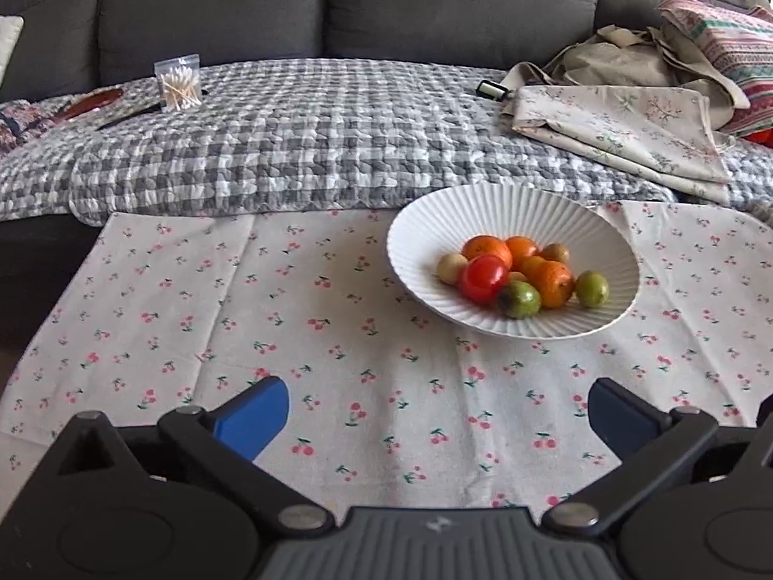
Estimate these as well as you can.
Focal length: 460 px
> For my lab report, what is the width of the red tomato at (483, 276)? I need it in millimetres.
~30 millimetres
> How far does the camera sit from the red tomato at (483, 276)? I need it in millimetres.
~340 millimetres
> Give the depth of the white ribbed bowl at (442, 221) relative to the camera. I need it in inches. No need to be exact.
~17 inches
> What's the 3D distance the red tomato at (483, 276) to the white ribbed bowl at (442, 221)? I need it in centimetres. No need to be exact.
~11 centimetres
